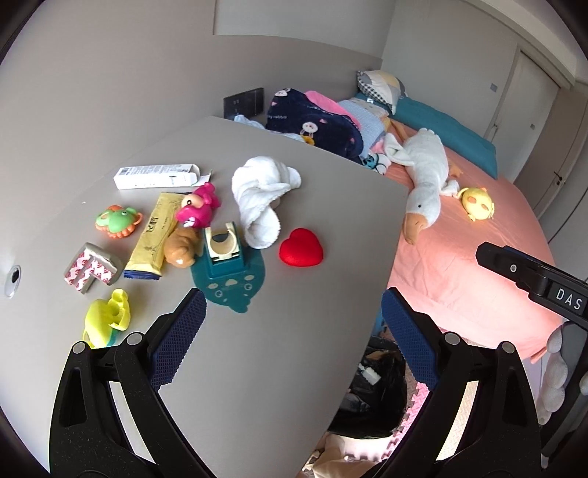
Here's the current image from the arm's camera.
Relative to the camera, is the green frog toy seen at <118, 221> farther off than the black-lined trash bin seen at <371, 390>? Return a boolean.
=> False
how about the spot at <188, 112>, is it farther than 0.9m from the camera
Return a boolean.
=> False
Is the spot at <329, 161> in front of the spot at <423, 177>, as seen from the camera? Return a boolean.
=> True
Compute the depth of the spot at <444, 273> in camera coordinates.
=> 0.754m
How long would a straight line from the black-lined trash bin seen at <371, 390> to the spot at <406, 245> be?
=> 0.600m
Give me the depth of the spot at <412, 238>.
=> 0.700m
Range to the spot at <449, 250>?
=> 0.719m
